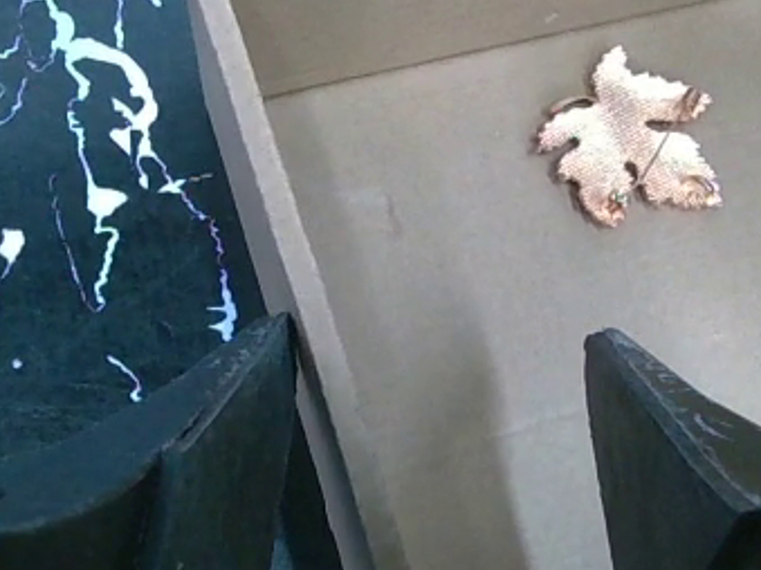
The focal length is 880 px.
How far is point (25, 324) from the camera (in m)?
0.180
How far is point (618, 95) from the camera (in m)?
0.218
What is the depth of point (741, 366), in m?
0.208
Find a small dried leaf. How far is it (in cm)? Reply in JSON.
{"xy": [629, 140], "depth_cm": 21.6}
